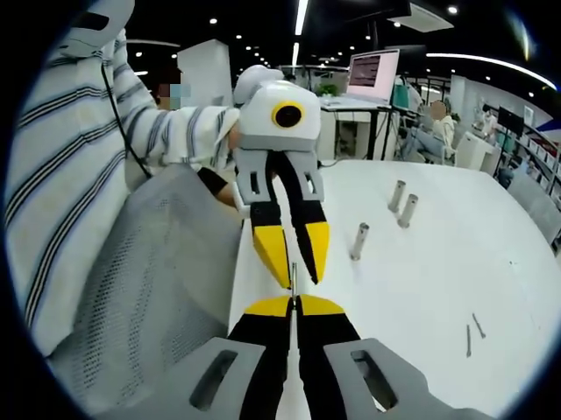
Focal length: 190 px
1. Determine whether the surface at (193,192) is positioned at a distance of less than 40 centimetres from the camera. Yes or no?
yes
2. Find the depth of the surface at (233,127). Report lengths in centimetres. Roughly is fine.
22 centimetres
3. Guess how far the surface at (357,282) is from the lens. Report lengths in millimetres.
230 millimetres
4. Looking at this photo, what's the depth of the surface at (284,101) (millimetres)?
129 millimetres
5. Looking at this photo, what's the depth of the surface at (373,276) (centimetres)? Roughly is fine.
23 centimetres
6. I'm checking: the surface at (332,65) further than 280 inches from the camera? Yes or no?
no
